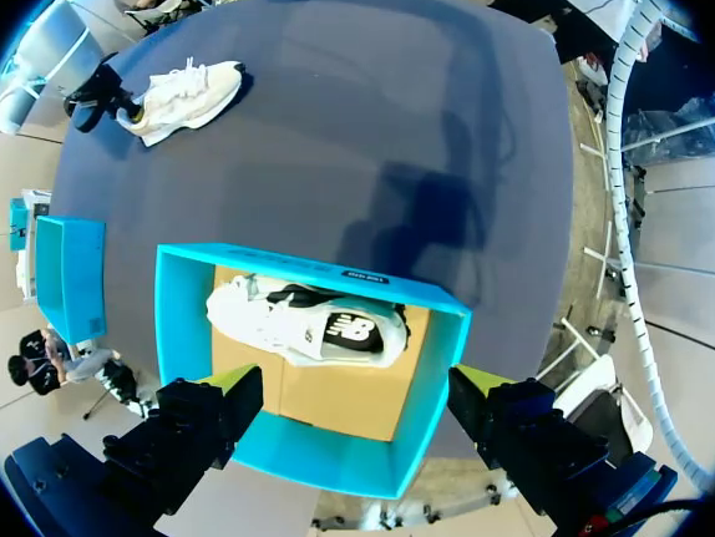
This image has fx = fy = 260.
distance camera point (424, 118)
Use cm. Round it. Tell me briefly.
The distance between the lens and point (424, 118) is 36 centimeters.
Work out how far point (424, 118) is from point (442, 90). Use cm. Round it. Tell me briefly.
The 3D distance between point (424, 118) and point (442, 90) comes to 7 centimeters.
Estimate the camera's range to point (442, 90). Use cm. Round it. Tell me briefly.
Point (442, 90) is at a depth of 35 centimeters.
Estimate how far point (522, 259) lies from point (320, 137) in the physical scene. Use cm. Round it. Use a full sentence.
Measured in 3D, the distance from point (320, 137) to point (522, 259) is 37 centimeters.
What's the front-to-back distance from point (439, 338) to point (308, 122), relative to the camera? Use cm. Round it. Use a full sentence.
The depth of point (308, 122) minus the depth of point (439, 338) comes out to 6 centimeters.
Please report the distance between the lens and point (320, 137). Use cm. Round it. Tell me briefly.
The distance from the camera to point (320, 137) is 37 centimeters.
